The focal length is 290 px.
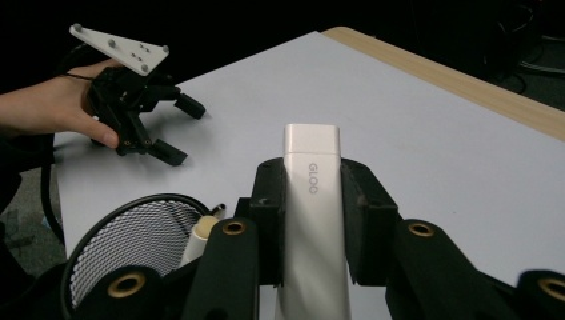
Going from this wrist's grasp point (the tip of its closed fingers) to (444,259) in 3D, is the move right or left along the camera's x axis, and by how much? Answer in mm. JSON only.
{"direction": "right", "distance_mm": 25}

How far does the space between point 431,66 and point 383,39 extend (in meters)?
1.275

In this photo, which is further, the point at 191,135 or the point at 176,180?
the point at 191,135

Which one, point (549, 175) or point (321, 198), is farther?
point (549, 175)

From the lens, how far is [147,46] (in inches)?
12.50

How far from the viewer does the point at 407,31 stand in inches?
60.63

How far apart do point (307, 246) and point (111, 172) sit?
0.351m

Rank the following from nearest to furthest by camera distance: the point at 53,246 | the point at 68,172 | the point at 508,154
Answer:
the point at 508,154, the point at 68,172, the point at 53,246

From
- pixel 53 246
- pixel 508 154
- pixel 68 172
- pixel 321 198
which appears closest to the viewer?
pixel 321 198

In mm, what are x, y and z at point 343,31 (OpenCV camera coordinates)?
(133, -281, 632)

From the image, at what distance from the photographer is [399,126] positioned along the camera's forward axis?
0.370 metres

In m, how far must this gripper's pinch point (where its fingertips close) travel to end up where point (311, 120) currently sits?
0.289

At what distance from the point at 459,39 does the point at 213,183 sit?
1.578m

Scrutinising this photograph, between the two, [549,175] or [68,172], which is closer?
[549,175]

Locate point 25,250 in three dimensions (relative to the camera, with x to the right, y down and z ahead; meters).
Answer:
(-0.941, 0.331, 1.057)

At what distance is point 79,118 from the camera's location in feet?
1.006

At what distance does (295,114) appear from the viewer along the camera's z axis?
40.8cm

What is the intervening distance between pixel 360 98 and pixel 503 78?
156.5 cm

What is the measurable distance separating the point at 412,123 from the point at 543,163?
13.8cm

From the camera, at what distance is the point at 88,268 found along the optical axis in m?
0.181

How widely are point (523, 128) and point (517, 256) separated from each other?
183 millimetres

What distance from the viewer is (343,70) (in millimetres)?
480

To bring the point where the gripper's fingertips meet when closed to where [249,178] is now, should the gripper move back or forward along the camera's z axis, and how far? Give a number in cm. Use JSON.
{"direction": "forward", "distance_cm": 21.9}

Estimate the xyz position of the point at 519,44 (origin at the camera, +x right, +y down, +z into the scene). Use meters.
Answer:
(1.181, -0.574, 1.434)

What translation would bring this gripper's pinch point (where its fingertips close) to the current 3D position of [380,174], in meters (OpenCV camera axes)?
(0.099, 0.009, 0.204)

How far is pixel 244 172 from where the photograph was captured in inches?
13.31

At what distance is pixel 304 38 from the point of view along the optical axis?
58.2 cm
